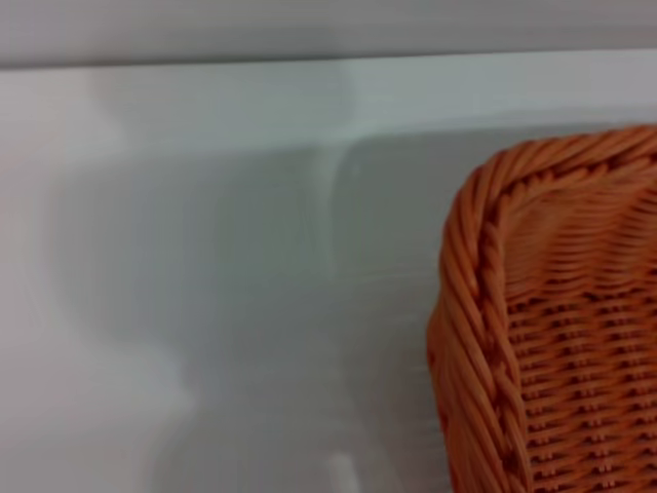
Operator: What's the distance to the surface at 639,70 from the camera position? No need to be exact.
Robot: Approximately 410 millimeters
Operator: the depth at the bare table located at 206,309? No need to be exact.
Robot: Approximately 328 millimeters
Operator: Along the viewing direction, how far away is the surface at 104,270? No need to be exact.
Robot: Approximately 327 millimeters
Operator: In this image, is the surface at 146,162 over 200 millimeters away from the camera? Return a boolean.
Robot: True
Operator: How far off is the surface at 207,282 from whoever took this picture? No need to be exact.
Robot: Approximately 331 millimeters
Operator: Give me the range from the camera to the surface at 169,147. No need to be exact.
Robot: Approximately 349 millimeters
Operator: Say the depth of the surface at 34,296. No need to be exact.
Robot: Approximately 326 millimeters
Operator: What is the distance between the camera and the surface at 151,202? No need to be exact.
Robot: Approximately 339 millimeters
